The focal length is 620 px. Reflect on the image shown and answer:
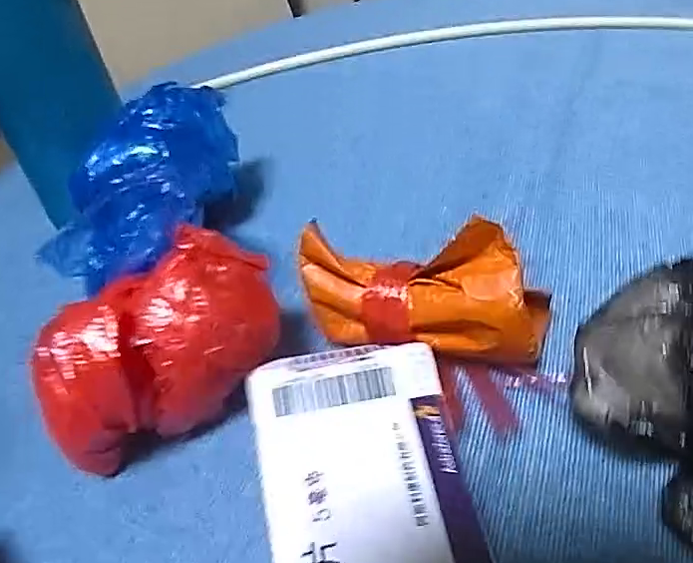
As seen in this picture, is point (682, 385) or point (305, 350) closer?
point (682, 385)

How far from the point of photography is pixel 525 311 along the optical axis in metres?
0.151

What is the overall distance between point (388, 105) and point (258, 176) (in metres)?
0.083

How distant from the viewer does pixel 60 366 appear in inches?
5.75

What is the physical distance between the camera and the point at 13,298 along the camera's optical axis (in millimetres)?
271

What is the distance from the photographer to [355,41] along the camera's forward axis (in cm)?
42.2

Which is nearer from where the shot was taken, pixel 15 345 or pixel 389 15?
pixel 15 345

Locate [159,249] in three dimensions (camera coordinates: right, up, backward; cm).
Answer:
(-5.4, 1.1, -17.3)

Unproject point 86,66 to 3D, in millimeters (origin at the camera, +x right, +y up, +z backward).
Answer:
(-127, 114, -275)

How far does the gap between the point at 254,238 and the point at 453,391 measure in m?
0.117

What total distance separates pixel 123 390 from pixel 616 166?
20.4 cm

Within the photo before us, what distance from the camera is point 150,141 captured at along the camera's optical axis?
214 millimetres

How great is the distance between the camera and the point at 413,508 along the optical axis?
12.3 centimetres

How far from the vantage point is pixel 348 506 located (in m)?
0.124

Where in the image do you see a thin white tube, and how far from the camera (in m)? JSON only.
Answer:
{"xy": [512, 26], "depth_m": 0.391}

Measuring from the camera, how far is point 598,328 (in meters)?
0.134

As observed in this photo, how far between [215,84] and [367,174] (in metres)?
0.203

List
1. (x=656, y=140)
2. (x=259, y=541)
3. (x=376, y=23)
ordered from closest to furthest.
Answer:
(x=259, y=541)
(x=656, y=140)
(x=376, y=23)
